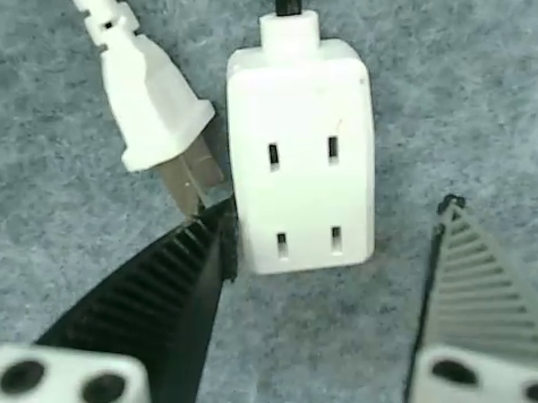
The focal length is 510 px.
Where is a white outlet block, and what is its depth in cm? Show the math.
Pixel: (301, 151)
Edges: (229, 148), (374, 133)
Span in pixels = √((374 - 229)² + (148 - 133)²) = 146 px
Real span ≈ 3.0 cm
Depth = focal length · real span / span in pixels = 510 · 3.0 / 146 = 10.5 cm
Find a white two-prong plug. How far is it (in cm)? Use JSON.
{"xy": [153, 104], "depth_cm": 9.9}
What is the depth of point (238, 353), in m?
0.16
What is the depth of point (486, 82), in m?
0.12
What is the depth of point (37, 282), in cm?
14.4
